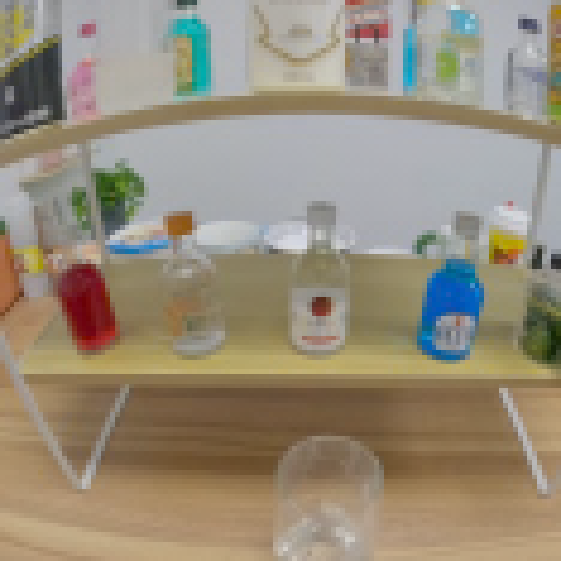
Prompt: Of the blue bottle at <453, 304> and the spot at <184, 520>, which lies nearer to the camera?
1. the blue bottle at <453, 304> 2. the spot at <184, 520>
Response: 1

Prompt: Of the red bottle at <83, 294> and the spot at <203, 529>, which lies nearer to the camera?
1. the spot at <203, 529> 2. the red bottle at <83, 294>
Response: 2

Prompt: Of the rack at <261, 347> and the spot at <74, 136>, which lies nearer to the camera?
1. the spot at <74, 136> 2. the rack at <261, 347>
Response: 1

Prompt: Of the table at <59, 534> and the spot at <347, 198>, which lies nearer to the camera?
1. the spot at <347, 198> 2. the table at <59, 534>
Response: 2

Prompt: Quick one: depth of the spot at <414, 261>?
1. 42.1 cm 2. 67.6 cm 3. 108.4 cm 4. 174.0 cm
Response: 1

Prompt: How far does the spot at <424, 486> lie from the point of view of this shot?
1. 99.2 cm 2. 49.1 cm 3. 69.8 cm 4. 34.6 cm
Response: 4

